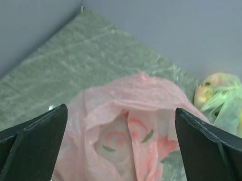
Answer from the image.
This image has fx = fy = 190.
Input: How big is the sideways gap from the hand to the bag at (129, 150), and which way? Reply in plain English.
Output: Laterally, the bag at (129, 150) lies away from the gripper tips by 7 mm to the right.
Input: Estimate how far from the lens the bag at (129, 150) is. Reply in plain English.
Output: The range from the camera to the bag at (129, 150) is 484 mm.
